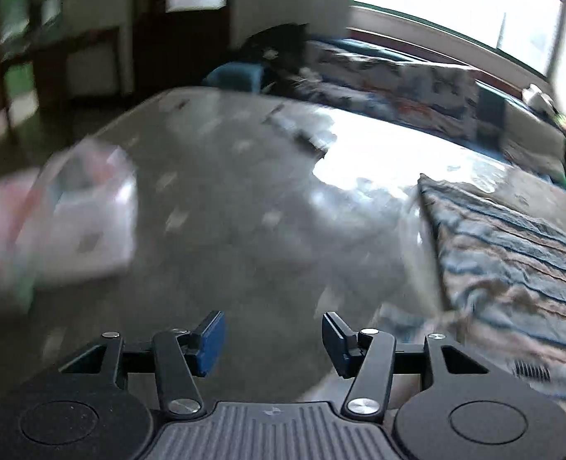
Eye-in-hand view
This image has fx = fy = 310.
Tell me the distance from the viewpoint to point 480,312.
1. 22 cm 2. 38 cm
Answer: 1.
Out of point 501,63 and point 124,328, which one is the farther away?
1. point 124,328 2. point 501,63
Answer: 2.
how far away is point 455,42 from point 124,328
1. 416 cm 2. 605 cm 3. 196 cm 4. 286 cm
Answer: 4.
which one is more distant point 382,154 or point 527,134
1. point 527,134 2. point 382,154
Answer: 1.
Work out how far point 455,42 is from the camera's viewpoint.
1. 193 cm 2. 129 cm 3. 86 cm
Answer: 1.
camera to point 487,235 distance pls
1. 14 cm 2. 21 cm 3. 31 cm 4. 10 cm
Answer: 3.
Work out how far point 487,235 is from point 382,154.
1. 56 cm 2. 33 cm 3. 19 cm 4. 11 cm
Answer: 3.
